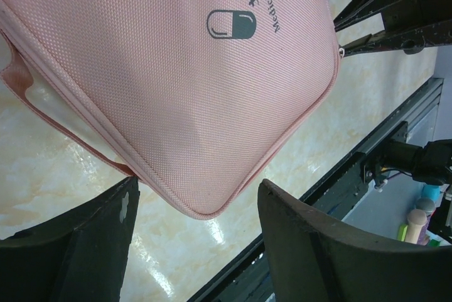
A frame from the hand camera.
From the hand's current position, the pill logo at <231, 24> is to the right.
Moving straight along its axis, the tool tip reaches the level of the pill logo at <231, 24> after 3 in.
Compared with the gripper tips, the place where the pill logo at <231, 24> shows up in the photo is higher.
